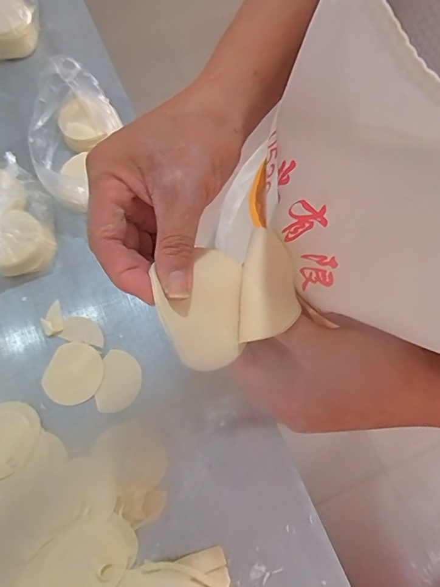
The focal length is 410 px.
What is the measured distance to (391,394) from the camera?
0.826ft

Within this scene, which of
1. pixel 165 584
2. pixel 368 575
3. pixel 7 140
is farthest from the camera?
pixel 368 575

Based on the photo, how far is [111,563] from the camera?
494mm

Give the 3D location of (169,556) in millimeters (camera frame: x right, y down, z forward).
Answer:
(-64, 329, 515)

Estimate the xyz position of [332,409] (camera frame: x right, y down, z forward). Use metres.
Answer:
(0.072, 0.074, 0.261)

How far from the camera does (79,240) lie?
649mm

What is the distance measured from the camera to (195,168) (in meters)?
0.242

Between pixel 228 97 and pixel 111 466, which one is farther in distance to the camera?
pixel 111 466

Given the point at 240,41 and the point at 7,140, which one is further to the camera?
the point at 7,140

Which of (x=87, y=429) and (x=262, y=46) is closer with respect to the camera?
(x=262, y=46)

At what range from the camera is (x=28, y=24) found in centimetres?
75.1

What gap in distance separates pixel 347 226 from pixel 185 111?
0.119 meters

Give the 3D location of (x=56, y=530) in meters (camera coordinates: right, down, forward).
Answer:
(-0.200, 0.292, 0.505)

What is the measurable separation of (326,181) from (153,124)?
110 mm

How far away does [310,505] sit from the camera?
1.767 ft

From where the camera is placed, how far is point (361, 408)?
0.256 meters

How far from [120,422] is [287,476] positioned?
235mm

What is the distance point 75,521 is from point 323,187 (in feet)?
1.635

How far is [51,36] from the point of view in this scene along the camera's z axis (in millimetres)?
800

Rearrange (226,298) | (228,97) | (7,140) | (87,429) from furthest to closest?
(7,140)
(87,429)
(226,298)
(228,97)

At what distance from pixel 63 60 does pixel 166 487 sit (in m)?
0.622

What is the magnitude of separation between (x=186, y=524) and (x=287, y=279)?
15.50 inches

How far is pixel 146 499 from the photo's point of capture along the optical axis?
1.719ft
